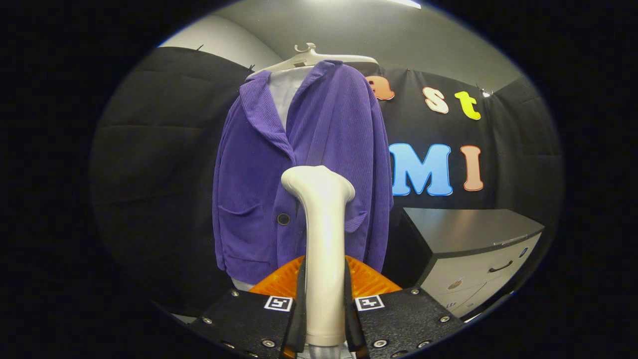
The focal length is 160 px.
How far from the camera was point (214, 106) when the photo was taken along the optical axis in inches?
27.31

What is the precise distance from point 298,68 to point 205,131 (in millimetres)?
695

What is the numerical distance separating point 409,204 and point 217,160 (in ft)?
2.710

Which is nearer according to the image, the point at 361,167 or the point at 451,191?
the point at 361,167

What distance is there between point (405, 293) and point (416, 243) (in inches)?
10.97

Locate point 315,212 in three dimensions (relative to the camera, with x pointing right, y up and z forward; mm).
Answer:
(-7, -26, 138)

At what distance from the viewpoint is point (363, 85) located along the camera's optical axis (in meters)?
0.257

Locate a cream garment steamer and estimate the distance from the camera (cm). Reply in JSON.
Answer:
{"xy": [323, 235], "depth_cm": 12.4}

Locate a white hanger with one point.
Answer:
[311, 57]

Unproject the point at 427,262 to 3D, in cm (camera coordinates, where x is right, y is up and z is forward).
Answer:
(17.8, -15.0, 20.8)

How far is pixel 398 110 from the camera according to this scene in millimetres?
767

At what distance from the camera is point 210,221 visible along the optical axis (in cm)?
71.6

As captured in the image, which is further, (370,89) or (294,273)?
(370,89)

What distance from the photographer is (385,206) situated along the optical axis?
0.263 meters

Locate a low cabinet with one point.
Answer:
(473,245)

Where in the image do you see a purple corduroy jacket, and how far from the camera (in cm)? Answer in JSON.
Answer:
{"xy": [314, 143], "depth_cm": 25.2}

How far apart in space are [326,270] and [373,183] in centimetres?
19.7

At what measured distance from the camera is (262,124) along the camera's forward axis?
268 mm

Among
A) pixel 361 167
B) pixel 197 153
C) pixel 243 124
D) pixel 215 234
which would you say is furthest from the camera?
pixel 197 153

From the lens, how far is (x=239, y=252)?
0.292 m

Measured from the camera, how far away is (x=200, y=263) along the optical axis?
619 mm
